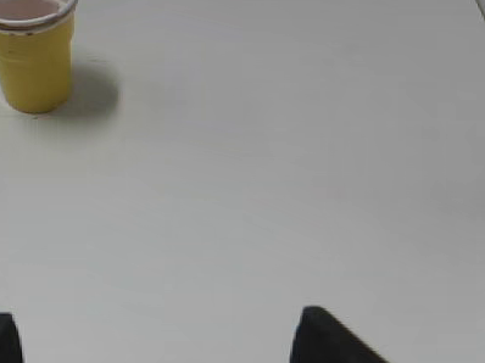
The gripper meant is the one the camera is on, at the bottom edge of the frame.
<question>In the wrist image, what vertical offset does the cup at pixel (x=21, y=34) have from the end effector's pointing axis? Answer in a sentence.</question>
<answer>I'd say 1.4 in up.</answer>
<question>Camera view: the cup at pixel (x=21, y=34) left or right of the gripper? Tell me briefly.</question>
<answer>Left, that's it.</answer>
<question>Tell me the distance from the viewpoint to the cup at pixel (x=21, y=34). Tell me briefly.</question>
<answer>13.5 in or so.</answer>
